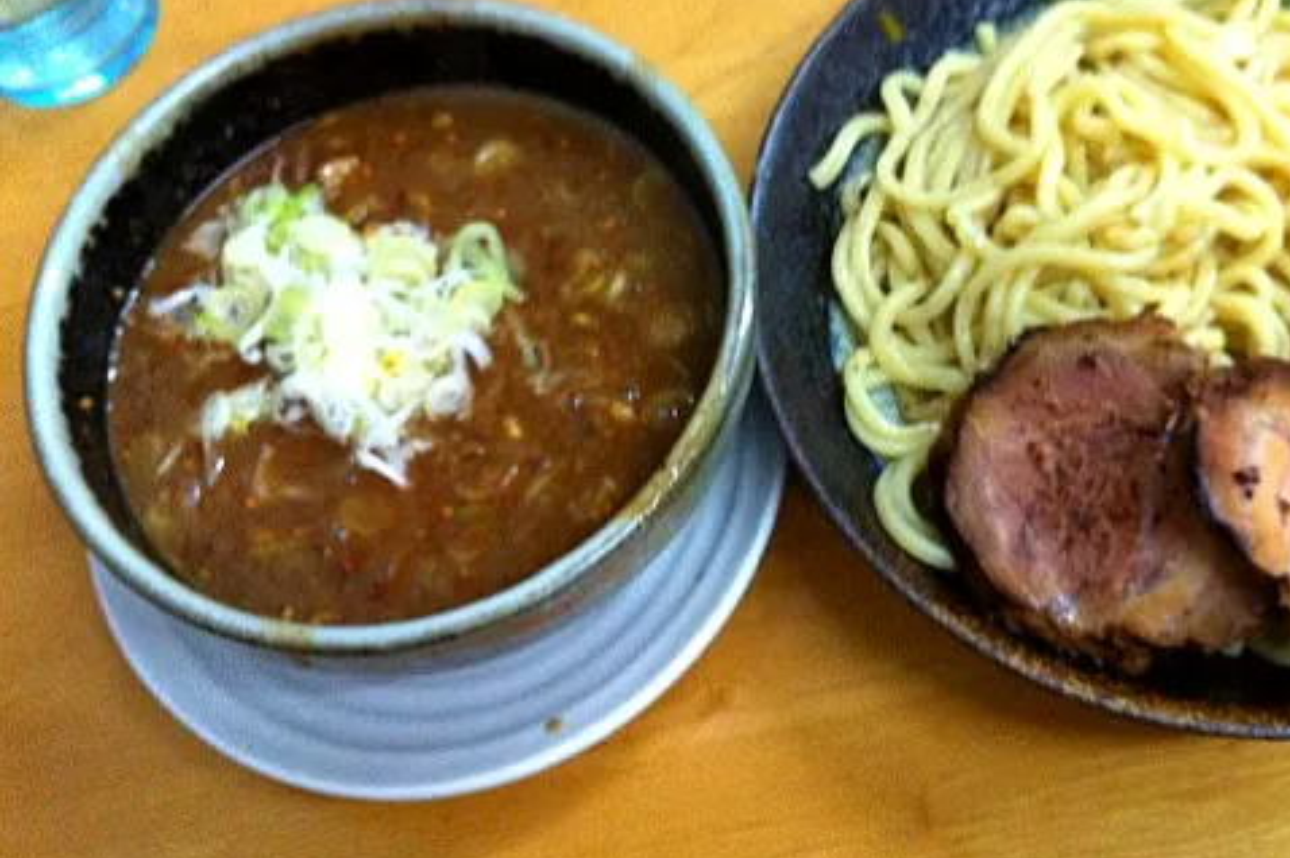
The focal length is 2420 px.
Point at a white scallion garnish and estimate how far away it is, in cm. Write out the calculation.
Location: (346, 322)
Edge pixels: (157, 300), (484, 338)
Size in the image = sqrt((484 - 157)**2 + (338 - 300)**2) = 329 px
Real size ~ 7.9 cm
Depth = focal length * real size / size in the image = 2420 * 7.9 / 329 = 58.1 cm
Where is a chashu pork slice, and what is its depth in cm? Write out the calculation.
Location: (1097, 495)
Edge pixels: (1026, 335), (1164, 646)
Size in the image = sqrt((1164 - 1026)**2 + (646 - 335)**2) = 340 px
Real size ~ 8.5 cm
Depth = focal length * real size / size in the image = 2420 * 8.5 / 340 = 60.5 cm
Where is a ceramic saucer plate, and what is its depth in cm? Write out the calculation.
Location: (470, 694)
Edge pixels: (201, 737), (746, 586)
Size in the image = sqrt((746 - 201)**2 + (737 - 586)**2) = 566 px
Real size ~ 14.0 cm
Depth = focal length * real size / size in the image = 2420 * 14.0 / 566 = 59.9 cm
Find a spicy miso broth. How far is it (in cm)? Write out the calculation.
Location: (411, 354)
Edge pixels: (130, 500), (692, 209)
Size in the image = sqrt((692 - 130)**2 + (500 - 209)**2) = 633 px
Real size ~ 15.3 cm
Depth = focal length * real size / size in the image = 2420 * 15.3 / 633 = 58.5 cm
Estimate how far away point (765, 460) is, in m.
0.629
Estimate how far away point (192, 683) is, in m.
0.601
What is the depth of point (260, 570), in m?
0.565
